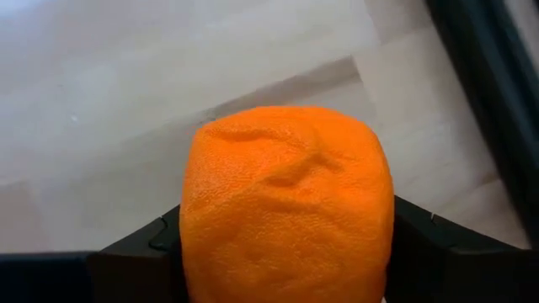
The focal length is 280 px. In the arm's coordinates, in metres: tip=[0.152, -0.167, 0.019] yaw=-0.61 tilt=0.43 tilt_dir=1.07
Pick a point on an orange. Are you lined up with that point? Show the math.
Orange: pixel (286, 206)
Going straight down, the gripper lands at: (294, 196)
Gap right in the image ~ -0.004 m
Gap up in the image ~ 0.002 m
Image right, in the arm's axes = (cos(yaw), sin(yaw)) = (cos(-0.61), sin(-0.61)) = (0.820, -0.573)
Image up, in the arm's axes = (-sin(yaw), cos(yaw)) = (0.573, 0.820)
Move = gap right * image right + gap up * image up = -0.004 * (0.820, -0.573) + 0.002 * (0.573, 0.820) = (-0.002, 0.004) m
New position = tip + move = (0.152, -0.167) + (-0.002, 0.004) = (0.150, -0.163) m
Length of the move = sqrt((-0.002)**2 + 0.004**2) = 0.004 m
Lined up (within 0.02 m)? 0.004 < 0.02, so yes
